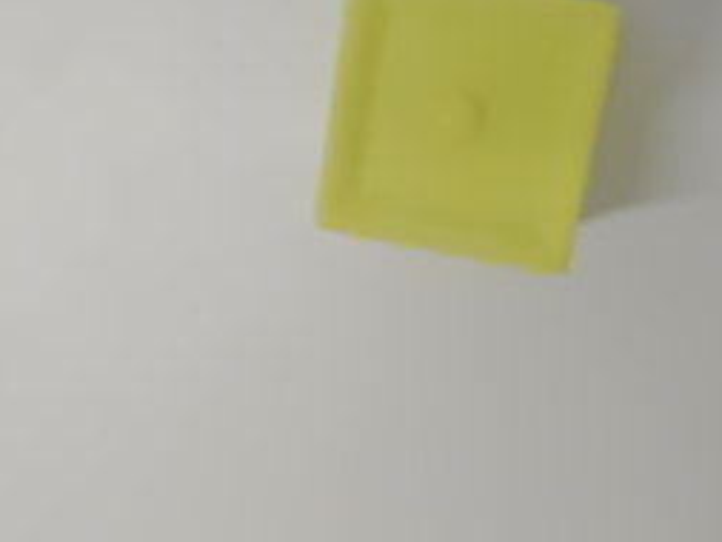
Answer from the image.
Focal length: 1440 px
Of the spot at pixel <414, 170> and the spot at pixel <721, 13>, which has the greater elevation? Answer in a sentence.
It's the spot at pixel <414, 170>.
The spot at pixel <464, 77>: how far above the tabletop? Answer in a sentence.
Its height is 52mm.
